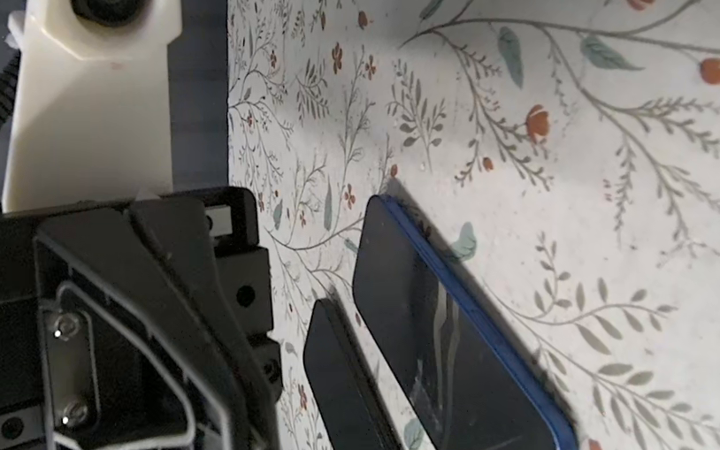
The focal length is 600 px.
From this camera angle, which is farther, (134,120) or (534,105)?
(534,105)

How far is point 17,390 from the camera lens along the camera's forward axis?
14.7cm

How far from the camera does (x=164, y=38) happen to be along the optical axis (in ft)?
0.47

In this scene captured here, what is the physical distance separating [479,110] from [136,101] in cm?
13.6

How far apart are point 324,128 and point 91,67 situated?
9.72 inches

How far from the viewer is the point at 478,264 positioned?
24.7cm

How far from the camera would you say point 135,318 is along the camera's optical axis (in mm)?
129

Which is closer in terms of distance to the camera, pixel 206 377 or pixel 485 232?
pixel 206 377

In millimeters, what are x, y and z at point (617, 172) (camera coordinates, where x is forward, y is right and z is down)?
(182, 73, -15)

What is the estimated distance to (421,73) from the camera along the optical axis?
27.1 cm

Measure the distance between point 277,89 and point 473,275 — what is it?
268 mm

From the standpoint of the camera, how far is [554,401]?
0.22 meters

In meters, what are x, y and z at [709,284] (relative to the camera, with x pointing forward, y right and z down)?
(0.161, 0.086, 0.013)

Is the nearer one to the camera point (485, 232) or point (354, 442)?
point (485, 232)

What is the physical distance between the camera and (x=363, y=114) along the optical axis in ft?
1.08

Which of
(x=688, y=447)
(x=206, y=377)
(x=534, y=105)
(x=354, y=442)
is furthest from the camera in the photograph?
(x=354, y=442)

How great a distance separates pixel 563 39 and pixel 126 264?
14.7cm

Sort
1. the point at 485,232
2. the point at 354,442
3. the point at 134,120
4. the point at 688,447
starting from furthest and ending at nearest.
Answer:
the point at 354,442, the point at 485,232, the point at 688,447, the point at 134,120

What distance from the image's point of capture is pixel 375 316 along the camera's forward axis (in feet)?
1.03

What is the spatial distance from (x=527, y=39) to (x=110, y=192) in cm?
14.5

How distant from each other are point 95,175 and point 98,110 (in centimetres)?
1.8

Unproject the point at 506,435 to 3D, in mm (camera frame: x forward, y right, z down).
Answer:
(229, 51, 70)

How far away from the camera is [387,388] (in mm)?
334
